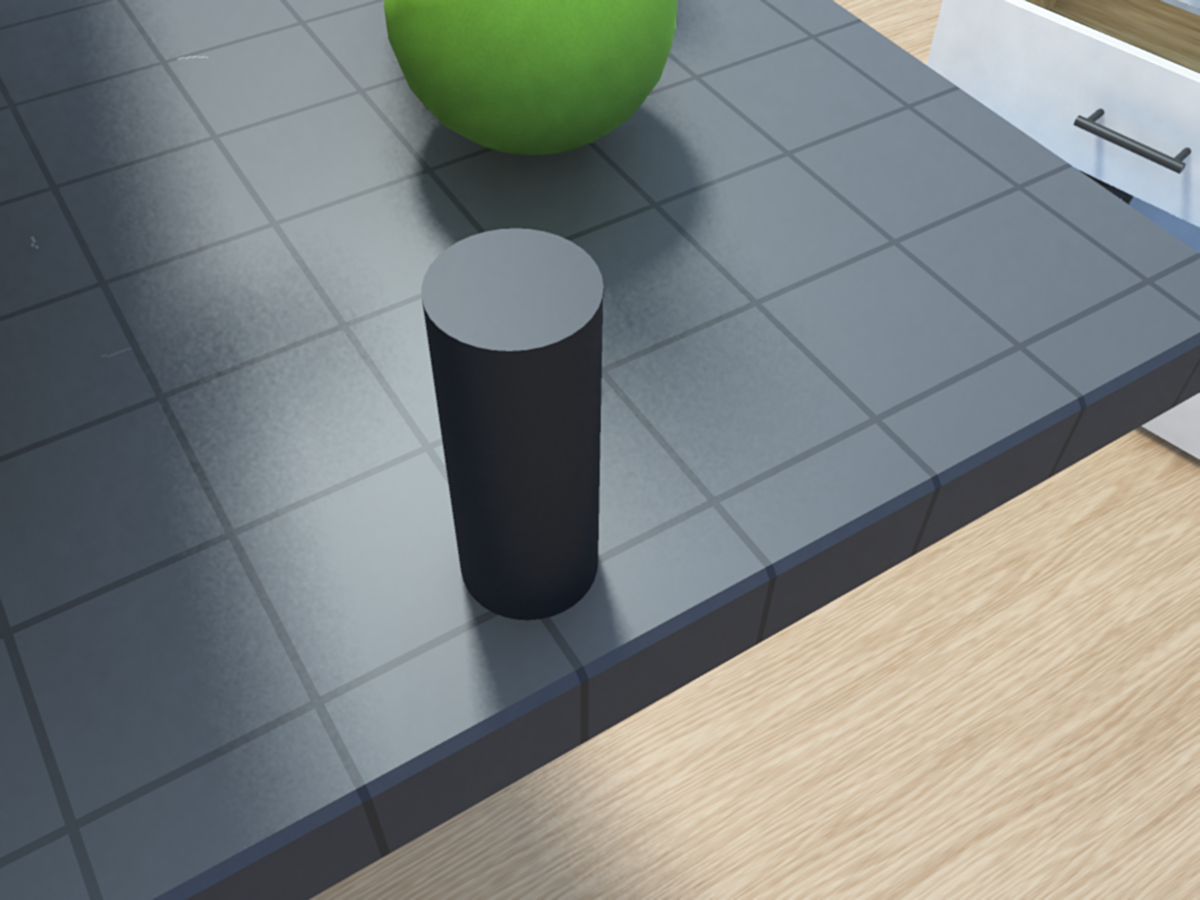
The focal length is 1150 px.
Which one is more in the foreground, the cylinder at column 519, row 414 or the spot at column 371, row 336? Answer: The cylinder at column 519, row 414
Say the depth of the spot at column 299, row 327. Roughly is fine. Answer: 28cm
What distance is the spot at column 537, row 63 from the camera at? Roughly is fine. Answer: 28cm
